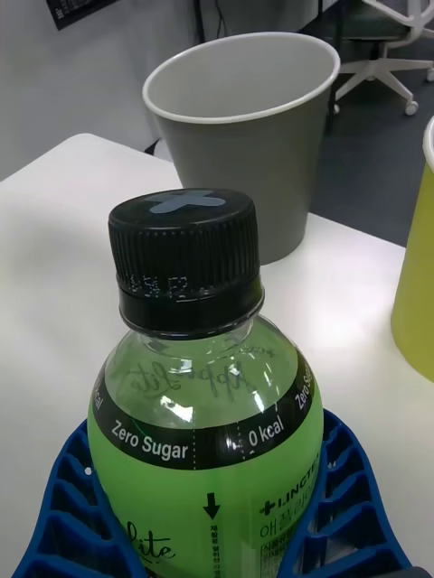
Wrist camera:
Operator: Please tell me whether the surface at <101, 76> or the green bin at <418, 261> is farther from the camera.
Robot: the surface at <101, 76>
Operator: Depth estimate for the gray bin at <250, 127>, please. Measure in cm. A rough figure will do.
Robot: 32 cm
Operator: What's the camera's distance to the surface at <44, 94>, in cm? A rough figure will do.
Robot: 157 cm
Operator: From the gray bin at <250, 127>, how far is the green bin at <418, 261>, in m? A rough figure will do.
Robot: 0.19 m
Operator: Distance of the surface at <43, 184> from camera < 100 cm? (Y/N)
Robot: Y
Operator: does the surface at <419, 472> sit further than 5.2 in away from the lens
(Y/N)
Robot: Y
